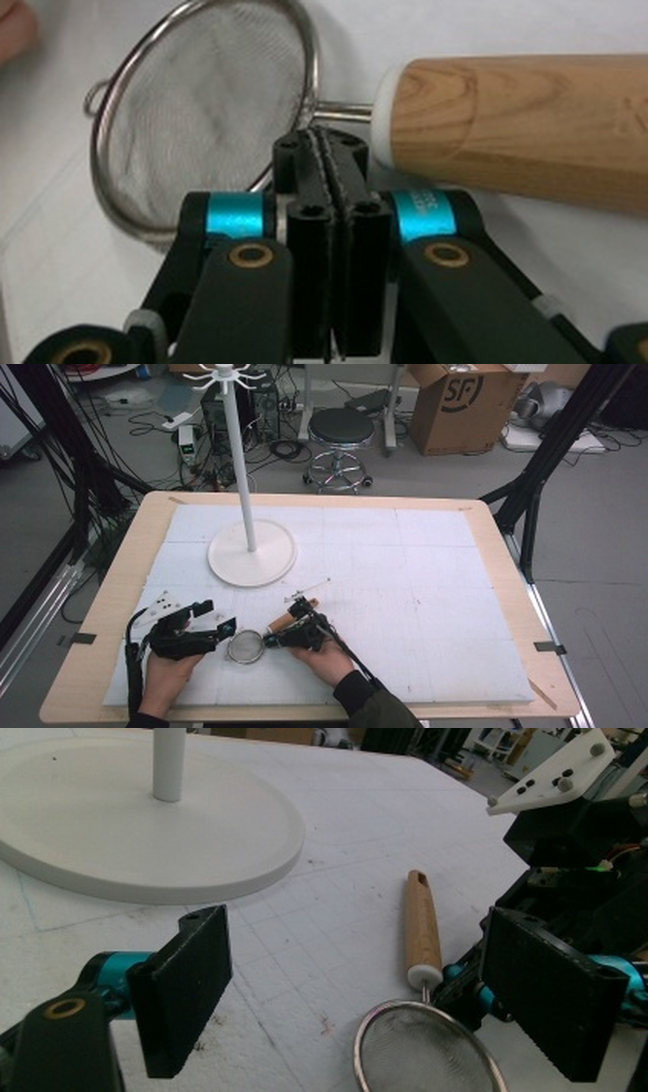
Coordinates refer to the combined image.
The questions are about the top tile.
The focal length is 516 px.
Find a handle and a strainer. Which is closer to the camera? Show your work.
Handle: pixel (587, 138), depth ≈ 7.2 cm
Strainer: pixel (211, 107), depth ≈ 13.7 cm
Comparison: 7.2 < 13.7
Closer to the camera: handle
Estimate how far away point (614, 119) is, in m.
0.071
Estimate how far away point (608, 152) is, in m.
0.071
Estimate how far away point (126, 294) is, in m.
0.139
